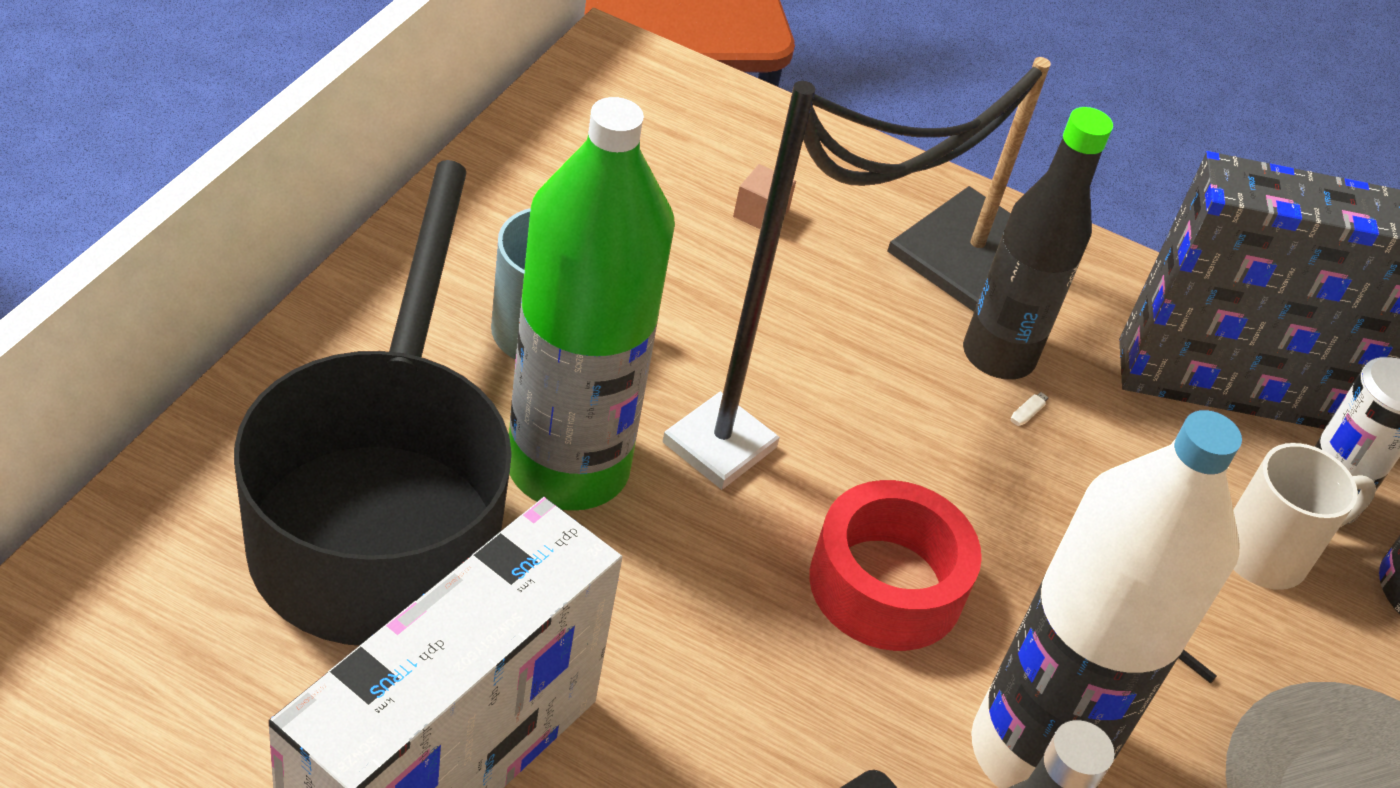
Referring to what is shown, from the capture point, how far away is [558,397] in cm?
110.0

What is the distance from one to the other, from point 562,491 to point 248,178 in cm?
30.6

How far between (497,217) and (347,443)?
27.1cm

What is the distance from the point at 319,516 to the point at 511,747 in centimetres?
23.6

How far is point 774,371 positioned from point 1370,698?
47.5 cm

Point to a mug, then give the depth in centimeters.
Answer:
(1286, 528), 118.1 centimeters

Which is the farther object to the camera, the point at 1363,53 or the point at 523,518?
the point at 1363,53

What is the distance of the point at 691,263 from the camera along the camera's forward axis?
136.7 cm

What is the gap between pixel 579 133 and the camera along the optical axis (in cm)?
145.5

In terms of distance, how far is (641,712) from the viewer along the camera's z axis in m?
1.081

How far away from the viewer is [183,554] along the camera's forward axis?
1111mm

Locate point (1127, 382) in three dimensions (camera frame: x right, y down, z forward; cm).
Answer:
(33.2, -0.9, 133.4)

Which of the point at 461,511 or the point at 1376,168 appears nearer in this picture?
the point at 461,511

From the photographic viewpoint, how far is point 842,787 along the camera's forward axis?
1.057 metres

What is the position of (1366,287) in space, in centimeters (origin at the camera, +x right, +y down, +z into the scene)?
(48.0, -7.7, 123.6)

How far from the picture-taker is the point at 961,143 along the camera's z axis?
1.237 metres

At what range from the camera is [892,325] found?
135.2 centimetres

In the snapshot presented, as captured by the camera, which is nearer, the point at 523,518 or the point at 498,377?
the point at 523,518
